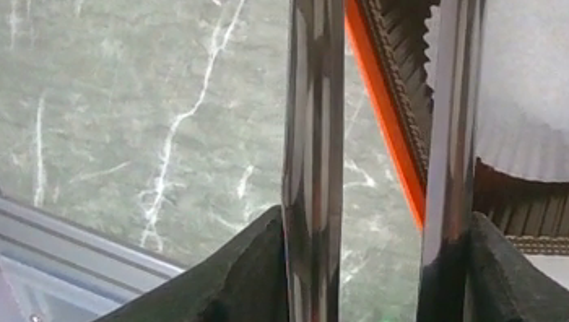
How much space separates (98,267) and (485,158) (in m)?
0.323

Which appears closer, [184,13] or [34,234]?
[184,13]

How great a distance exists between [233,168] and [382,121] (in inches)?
6.30

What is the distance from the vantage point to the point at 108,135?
0.404 m

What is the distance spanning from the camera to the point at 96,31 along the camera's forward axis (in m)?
0.355

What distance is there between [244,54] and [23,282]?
331 millimetres

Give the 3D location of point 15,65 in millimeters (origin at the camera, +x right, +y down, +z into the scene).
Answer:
(-141, -51, 403)

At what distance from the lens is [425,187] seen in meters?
0.242

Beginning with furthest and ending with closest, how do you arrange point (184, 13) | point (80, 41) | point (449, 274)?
point (80, 41) > point (184, 13) > point (449, 274)

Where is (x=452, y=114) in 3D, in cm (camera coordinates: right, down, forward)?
(3.1, -0.9, 12.7)

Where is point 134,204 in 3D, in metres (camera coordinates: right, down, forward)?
(-0.085, 0.025, 0.433)

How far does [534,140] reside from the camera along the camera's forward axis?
0.244 metres

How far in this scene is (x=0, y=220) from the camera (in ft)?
1.708

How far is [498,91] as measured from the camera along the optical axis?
242mm

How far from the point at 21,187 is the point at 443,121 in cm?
40.7

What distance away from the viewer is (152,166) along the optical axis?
401mm

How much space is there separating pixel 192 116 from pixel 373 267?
0.119 metres

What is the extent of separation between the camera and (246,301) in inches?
4.25

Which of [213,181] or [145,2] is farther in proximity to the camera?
[213,181]

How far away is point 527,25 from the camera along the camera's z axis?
0.721 feet

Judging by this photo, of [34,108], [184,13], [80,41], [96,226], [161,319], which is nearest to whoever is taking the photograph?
[161,319]

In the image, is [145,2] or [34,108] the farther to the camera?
[34,108]

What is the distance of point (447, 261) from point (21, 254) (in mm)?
465
